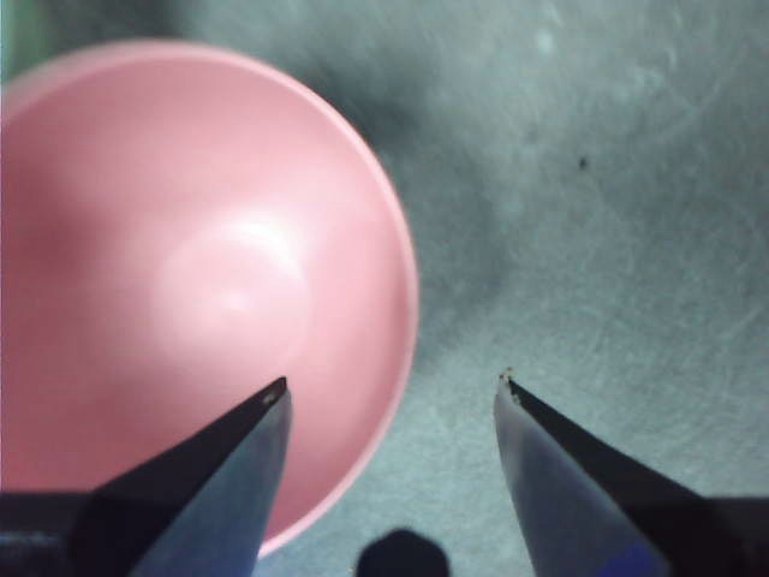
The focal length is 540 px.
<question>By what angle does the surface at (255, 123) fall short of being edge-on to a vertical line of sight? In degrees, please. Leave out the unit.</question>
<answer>26</answer>
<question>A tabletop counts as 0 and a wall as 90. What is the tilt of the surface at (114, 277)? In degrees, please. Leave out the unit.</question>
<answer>57</answer>
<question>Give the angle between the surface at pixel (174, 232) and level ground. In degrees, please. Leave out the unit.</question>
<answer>42</answer>
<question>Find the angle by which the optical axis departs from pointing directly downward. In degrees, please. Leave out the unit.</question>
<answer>4</answer>
